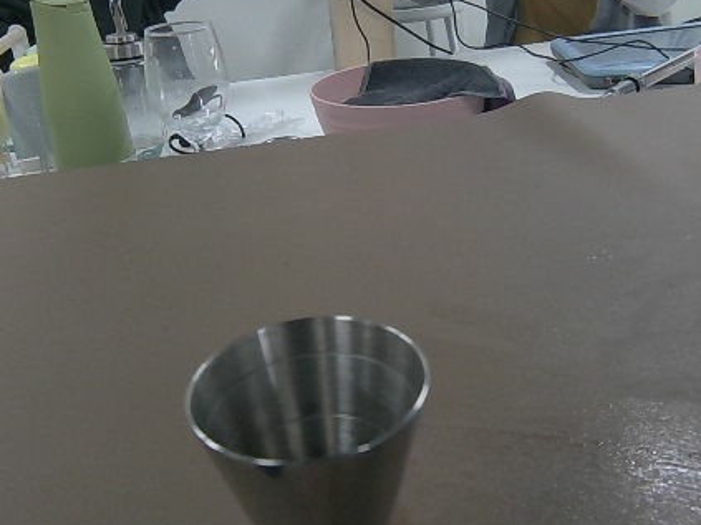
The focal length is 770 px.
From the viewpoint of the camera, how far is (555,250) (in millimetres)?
435

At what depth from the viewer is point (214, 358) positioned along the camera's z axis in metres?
0.163

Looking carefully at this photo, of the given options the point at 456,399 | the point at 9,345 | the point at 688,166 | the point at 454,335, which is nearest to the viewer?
the point at 456,399

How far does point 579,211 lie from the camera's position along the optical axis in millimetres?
478

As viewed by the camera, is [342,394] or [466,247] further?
[466,247]

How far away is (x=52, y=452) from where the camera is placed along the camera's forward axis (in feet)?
1.062

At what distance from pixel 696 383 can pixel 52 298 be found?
1.107 feet

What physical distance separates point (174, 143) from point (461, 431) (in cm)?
63.8

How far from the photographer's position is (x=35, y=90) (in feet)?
2.400

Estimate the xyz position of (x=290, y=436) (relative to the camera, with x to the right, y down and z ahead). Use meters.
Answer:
(-0.013, 0.039, 0.175)

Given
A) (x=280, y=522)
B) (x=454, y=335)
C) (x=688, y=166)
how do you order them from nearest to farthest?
(x=280, y=522) → (x=454, y=335) → (x=688, y=166)

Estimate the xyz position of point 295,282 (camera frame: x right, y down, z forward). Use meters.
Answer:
(-0.030, 0.011, 0.433)

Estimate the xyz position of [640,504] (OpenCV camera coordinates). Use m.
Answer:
(0.100, 0.083, 0.267)

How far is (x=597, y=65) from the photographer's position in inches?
42.64

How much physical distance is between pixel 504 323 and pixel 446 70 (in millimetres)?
557

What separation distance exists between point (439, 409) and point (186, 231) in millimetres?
251

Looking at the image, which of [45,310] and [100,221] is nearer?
[45,310]

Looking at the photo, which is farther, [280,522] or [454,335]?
[454,335]

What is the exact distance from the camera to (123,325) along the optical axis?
1.342 feet

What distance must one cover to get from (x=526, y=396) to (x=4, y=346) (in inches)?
10.29

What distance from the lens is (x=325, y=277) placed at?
433mm

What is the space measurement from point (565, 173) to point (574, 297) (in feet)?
0.557

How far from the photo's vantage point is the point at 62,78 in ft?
2.159
